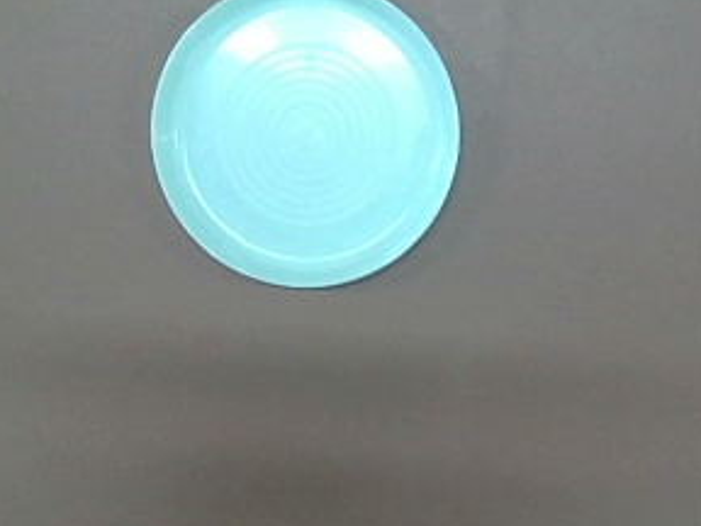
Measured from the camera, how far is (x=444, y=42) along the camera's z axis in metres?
0.578

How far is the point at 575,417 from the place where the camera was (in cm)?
60.1

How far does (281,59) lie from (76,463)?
0.956 ft

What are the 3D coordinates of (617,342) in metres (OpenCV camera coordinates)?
(0.169, 0.050, 0.594)

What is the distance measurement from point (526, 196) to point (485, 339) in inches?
3.70

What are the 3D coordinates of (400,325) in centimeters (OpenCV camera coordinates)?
(3.2, 4.0, 59.8)

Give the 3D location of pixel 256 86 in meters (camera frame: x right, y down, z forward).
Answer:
(-0.057, -0.108, 0.583)

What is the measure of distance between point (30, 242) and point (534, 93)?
0.329 m

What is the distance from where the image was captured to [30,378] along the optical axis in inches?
24.04

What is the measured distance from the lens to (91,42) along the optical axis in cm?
58.5

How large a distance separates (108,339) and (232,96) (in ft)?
0.571

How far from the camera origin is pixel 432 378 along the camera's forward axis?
0.601m

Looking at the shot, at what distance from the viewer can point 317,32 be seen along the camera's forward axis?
57.8 cm

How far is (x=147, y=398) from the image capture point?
609mm

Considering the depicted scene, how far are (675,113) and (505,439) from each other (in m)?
0.231

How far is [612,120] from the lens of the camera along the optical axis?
579 millimetres

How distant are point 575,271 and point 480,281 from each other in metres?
0.060

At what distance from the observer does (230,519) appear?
0.616 m
